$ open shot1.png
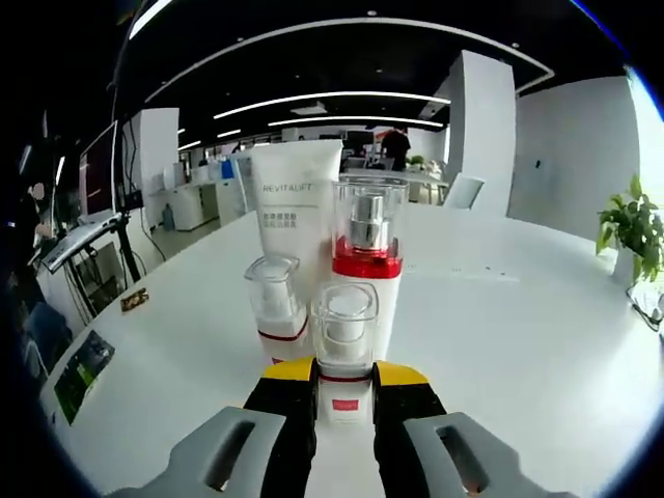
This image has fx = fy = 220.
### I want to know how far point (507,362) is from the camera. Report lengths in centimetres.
I'd say 17.2 centimetres.

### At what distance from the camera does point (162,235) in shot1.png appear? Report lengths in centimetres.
About 267.2 centimetres.

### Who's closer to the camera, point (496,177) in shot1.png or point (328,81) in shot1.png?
Point (496,177) in shot1.png is nearer.

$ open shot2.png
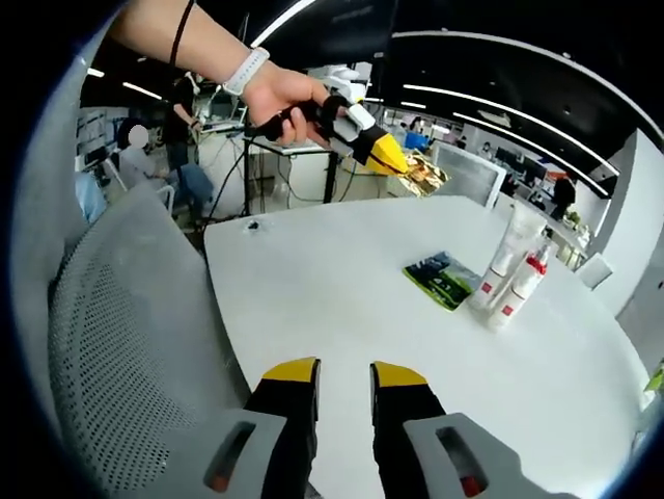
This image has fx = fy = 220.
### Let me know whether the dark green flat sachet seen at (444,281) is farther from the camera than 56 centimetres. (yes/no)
No.

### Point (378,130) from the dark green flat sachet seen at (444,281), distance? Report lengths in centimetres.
Approximately 27.0 centimetres.

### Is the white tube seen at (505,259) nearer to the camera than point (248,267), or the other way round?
The nearer one is the white tube seen at (505,259).

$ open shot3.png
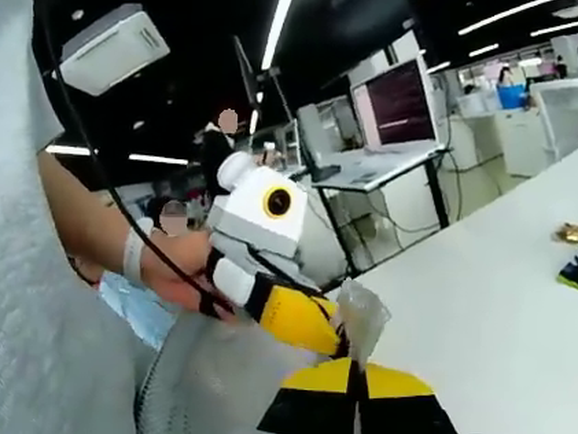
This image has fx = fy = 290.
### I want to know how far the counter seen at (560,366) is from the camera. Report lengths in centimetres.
Somewhere near 14.5 centimetres.

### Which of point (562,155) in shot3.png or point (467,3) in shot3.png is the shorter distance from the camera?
It's point (562,155) in shot3.png.

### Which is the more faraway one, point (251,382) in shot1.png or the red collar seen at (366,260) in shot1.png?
The more distant is point (251,382) in shot1.png.

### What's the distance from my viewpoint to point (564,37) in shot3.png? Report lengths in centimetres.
That's 275.4 centimetres.

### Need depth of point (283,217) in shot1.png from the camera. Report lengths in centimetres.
It's about 12.3 centimetres away.

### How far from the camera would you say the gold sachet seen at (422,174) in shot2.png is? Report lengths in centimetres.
Close to 23.1 centimetres.

